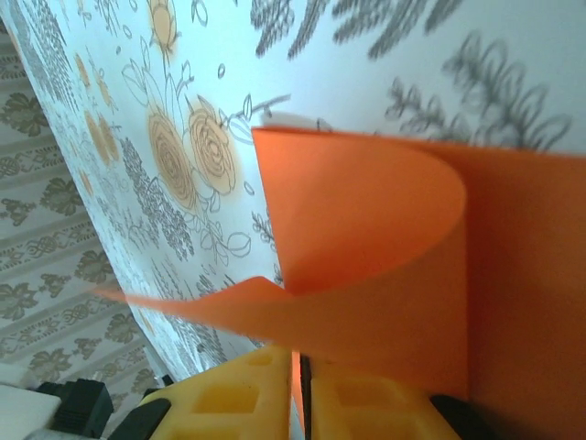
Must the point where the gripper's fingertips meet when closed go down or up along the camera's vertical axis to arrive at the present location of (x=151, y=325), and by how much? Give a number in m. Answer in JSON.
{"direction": "down", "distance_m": 0.098}

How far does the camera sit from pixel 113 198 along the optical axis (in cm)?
29.3

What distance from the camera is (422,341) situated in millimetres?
68

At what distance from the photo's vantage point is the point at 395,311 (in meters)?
0.071

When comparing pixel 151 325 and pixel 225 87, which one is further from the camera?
pixel 151 325

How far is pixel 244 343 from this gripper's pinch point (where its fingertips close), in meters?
0.070

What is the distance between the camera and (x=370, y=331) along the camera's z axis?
0.253 feet

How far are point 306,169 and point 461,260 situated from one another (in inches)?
1.35

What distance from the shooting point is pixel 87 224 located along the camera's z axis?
25.53 inches

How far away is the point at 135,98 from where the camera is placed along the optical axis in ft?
0.480

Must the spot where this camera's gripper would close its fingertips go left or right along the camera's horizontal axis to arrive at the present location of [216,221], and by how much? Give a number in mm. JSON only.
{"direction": "left", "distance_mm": 29}

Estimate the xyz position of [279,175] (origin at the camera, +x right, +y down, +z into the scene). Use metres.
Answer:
(-0.004, -0.010, 0.082)

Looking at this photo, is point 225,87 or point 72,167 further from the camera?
point 72,167

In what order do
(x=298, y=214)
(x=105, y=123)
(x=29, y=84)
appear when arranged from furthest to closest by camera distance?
(x=29, y=84) → (x=105, y=123) → (x=298, y=214)

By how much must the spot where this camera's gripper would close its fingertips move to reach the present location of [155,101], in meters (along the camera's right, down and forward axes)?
(-0.052, -0.078, 0.036)

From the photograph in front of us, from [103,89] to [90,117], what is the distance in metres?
0.073

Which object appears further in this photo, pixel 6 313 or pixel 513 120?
pixel 6 313

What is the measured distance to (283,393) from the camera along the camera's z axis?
64 millimetres

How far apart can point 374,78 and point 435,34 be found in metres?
0.011

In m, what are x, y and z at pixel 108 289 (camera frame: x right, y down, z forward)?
(-0.362, 0.134, 0.686)

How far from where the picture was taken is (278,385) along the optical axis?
0.067m

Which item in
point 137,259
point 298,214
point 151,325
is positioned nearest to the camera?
point 298,214

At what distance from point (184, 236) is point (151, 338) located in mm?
418

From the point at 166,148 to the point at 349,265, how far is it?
0.095 metres

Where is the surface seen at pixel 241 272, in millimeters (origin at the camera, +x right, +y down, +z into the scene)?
(-19, 19, 126)

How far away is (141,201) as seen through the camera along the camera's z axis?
211 mm

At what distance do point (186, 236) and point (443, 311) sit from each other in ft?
0.419
